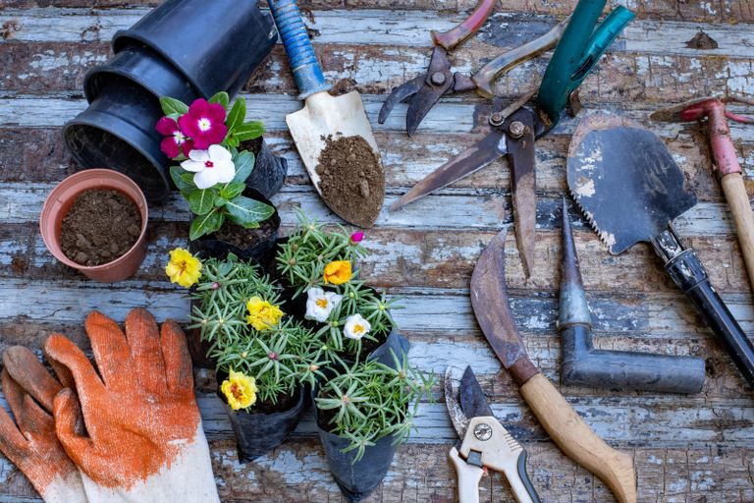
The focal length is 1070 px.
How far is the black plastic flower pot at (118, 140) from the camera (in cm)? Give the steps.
Opposite edges: (148, 93), (148, 201)
Physical size ≈ 10.6 cm
Apparent size = 201 - 93 = 108 px
Distance = focal length · physical size / apparent size = 1070 · 10.6 / 108 = 105.0 cm
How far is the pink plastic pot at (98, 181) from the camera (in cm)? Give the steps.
Opposite edges: (95, 168), (95, 281)
Physical size ≈ 11.0 cm
Apparent size = 281 - 168 = 113 px
Distance = focal length · physical size / apparent size = 1070 · 11.0 / 113 = 104.2 cm
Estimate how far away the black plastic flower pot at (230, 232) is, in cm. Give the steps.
Opposite edges: (201, 257), (265, 196)
Physical size ≈ 8.3 cm
Apparent size = √((265 - 201)² + (257 - 196)²) = 88 px
Distance = focal length · physical size / apparent size = 1070 · 8.3 / 88 = 100.9 cm
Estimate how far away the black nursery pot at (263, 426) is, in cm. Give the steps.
Opposite edges: (229, 421), (310, 399)
Physical size ≈ 7.8 cm
Apparent size = √((310 - 229)² + (421 - 399)²) = 84 px
Distance = focal length · physical size / apparent size = 1070 · 7.8 / 84 = 99.4 cm
